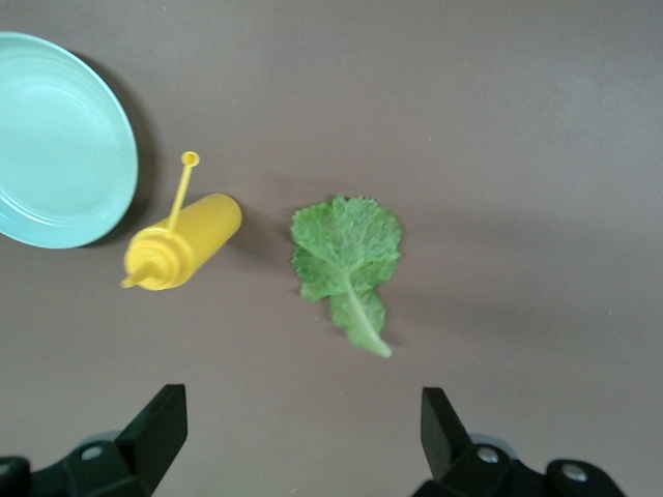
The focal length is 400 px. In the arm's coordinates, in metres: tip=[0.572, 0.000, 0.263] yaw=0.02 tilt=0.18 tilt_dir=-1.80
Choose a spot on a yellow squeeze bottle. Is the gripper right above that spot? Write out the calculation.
Yellow squeeze bottle: at (182, 243)
Spot straight below the gripper: (332, 238)
Offset right in the picture ≈ -0.100 m
Offset up in the picture ≈ 0.028 m
Picture right, in the arm's axes = (cos(yaw), sin(yaw)) = (cos(0.02), sin(0.02)) = (1.000, 0.020)
Picture up, in the arm's axes = (-sin(yaw), cos(yaw)) = (-0.020, 1.000)
Move = offset right × picture right + offset up × picture up = -0.100 × (1.000, 0.020) + 0.028 × (-0.020, 1.000) = (-0.101, 0.026) m
New position = tip + move = (0.572, 0.000) + (-0.101, 0.026) = (0.471, 0.026) m
Distance to move = √((-0.101)² + 0.026²) = 0.104 m
Lined up (within 0.02 m)? 0.104 ≥ 0.02, so no
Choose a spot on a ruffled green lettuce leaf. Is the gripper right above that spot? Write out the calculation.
Ruffled green lettuce leaf: at (346, 255)
Spot straight below the gripper: (332, 238)
Offset right in the picture ≈ 0.015 m
Offset up in the picture ≈ -0.016 m
Picture right, in the arm's axes = (cos(yaw), sin(yaw)) = (cos(0.02), sin(0.02)) = (1.000, 0.020)
Picture up, in the arm's axes = (-sin(yaw), cos(yaw)) = (-0.020, 1.000)
Move = offset right × picture right + offset up × picture up = 0.015 × (1.000, 0.020) + (-0.016) × (-0.020, 1.000) = (0.015, -0.016) m
New position = tip + move = (0.572, 0.000) + (0.015, -0.016) = (0.587, -0.016) m
Distance to move = √(0.015² + (-0.016)²) = 0.022 m
Lined up (within 0.02 m)? 0.022 ≥ 0.02, so no
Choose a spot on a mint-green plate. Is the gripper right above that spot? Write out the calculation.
Mint-green plate: at (51, 145)
Spot straight below the gripper: (332, 238)
Offset right in the picture ≈ -0.280 m
Offset up in the picture ≈ 0.093 m
Picture right, in the arm's axes = (cos(yaw), sin(yaw)) = (cos(0.02), sin(0.02)) = (1.000, 0.020)
Picture up, in the arm's axes = (-sin(yaw), cos(yaw)) = (-0.020, 1.000)
Move = offset right × picture right + offset up × picture up = -0.280 × (1.000, 0.020) + 0.093 × (-0.020, 1.000) = (-0.282, 0.087) m
New position = tip + move = (0.572, 0.000) + (-0.282, 0.087) = (0.290, 0.087) m
Distance to move = √((-0.282)² + 0.087²) = 0.295 m
Lined up (within 0.02 m)? 0.295 ≥ 0.02, so no
